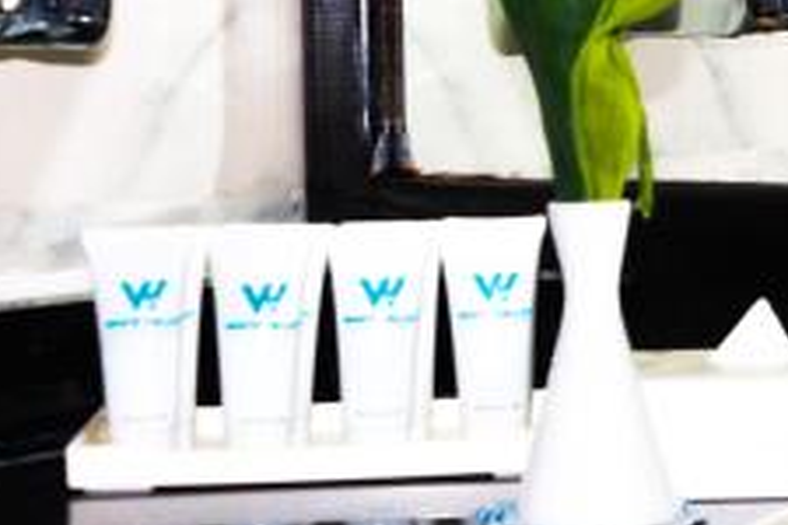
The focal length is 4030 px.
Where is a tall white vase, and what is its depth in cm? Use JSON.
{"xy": [593, 400], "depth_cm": 153.5}
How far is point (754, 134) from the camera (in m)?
1.82
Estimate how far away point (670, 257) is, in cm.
184.1
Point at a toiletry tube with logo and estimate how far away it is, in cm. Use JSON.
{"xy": [148, 330], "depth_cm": 166.7}
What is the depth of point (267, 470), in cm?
167.9
